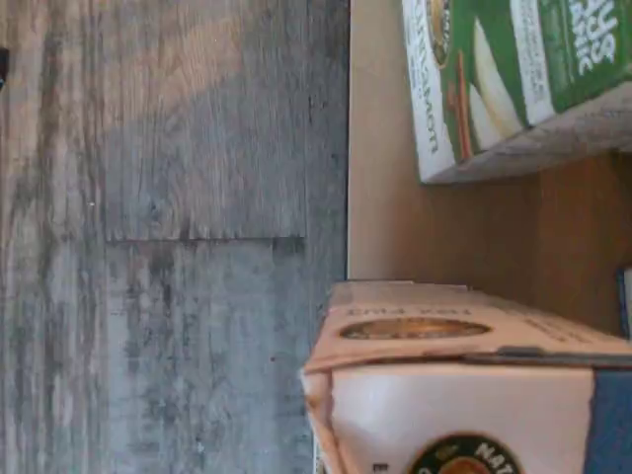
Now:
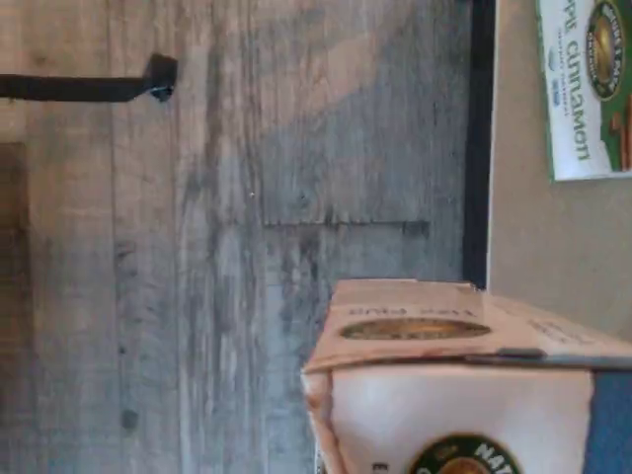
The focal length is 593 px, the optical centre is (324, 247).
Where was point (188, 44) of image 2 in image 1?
[21, 31]
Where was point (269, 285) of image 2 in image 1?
[111, 314]
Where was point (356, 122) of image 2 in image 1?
[218, 120]
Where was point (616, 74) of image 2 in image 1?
[447, 29]
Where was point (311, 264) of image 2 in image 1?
[164, 287]
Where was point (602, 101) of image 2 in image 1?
[441, 69]
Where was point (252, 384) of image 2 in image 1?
[91, 434]
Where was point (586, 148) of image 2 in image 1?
[435, 137]
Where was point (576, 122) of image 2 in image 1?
[426, 105]
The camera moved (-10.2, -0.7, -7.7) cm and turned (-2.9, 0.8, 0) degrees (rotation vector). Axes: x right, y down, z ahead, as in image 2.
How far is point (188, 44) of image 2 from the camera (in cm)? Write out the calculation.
Match in image 1: (21, 31)
Lens distortion: small
With the camera's turn undone = (21, 31) rotated by (2.9, -0.8, 0) degrees = (4, -5)
Parallax in x = 4 − 188 = -184 px
Pixels from centre = 4 − 324 = -320 px
Depth = (focal length × move right − pixels from centre × move ahead) ÷ parallax = (593 × (-10.2) − (-320) × (-7.7)) ÷ (-184) = (-6048.6 − 2464) ÷ (-184) = -8512.6 ÷ (-184) = 46.3 cm
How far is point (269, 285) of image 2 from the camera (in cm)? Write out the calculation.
Match in image 1: (111, 314)
Lens distortion: small
With the camera's turn undone = (111, 314) rotated by (2.9, -0.8, 0) degrees = (103, 284)
Parallax in x = 103 − 269 = -166 px
Pixels from centre = 103 − 324 = -221 px
Depth = (focal length × move right − pixels from centre × move ahead) ÷ parallax = (593 × (-10.2) − (-221) × (-7.7)) ÷ (-166) = (-6048.6 − 1701.7) ÷ (-166) = -7750.3 ÷ (-166) = 46.7 cm
